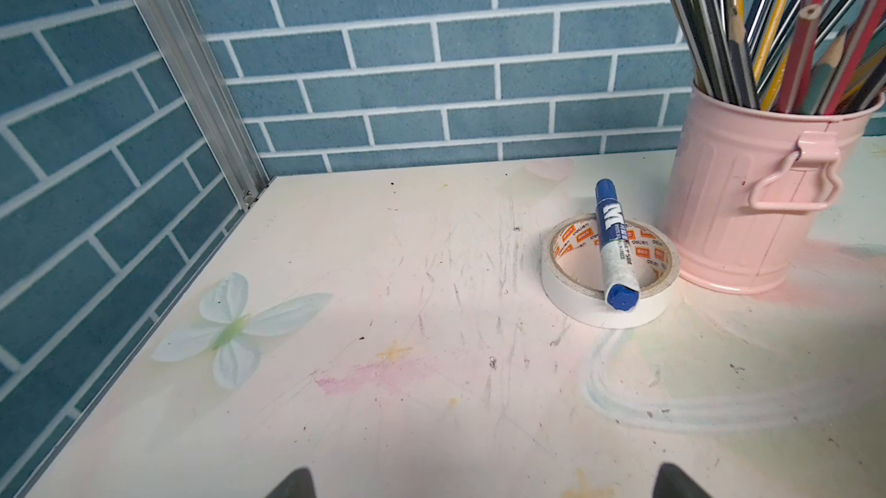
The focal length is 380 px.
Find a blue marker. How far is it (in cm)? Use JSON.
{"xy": [612, 247], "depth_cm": 24.7}
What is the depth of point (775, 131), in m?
0.203
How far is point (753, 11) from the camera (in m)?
0.240
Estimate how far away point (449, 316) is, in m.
0.277
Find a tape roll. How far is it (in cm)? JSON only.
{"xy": [571, 289], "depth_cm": 25.5}
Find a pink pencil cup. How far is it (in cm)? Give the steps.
Position in the image: (745, 206)
Edges: (739, 293), (783, 114)
Size in the image = sqrt((783 - 739)^2 + (293 - 114)^2) = 184 px
Actual size ≈ 11.3 cm
Depth = focal length * actual size / size in the image = 380 * 11.3 / 184 = 23.3 cm
